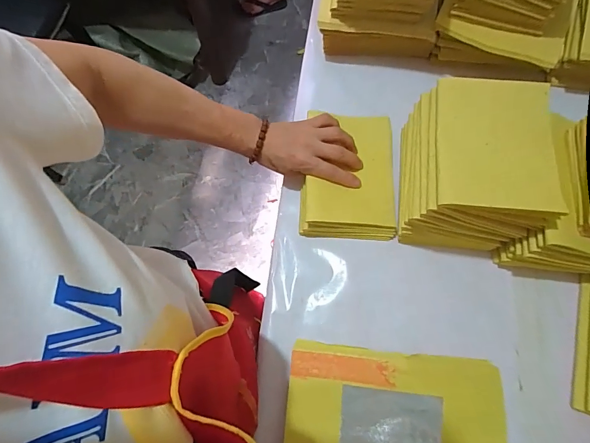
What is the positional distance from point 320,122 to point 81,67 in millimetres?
257

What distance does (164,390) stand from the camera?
17.4 cm

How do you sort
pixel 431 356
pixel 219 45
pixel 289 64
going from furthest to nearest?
pixel 219 45
pixel 289 64
pixel 431 356

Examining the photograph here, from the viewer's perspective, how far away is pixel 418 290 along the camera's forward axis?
0.434m

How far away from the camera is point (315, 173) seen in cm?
43.5

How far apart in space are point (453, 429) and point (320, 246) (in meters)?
0.242

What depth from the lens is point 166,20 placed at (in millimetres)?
1479

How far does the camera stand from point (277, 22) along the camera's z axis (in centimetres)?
183.0

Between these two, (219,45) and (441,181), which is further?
(219,45)

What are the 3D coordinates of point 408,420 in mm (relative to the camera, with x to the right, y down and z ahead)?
(119, 208, 370)

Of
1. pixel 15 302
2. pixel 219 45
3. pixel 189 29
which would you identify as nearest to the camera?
pixel 15 302

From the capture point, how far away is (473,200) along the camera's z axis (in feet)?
1.100

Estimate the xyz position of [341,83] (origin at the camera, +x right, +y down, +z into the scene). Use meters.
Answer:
(0.073, -0.217, 0.556)

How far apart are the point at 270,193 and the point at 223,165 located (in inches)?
9.58

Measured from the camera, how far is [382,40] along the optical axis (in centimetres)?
53.8

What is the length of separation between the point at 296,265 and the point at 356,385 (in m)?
0.155

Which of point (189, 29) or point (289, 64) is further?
point (289, 64)

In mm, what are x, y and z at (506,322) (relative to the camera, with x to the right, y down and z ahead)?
(254, 120, 424)

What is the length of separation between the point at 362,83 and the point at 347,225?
0.254 m

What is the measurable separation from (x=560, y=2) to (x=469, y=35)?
0.099 m

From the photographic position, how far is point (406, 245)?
0.452 metres

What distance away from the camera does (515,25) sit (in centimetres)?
45.5
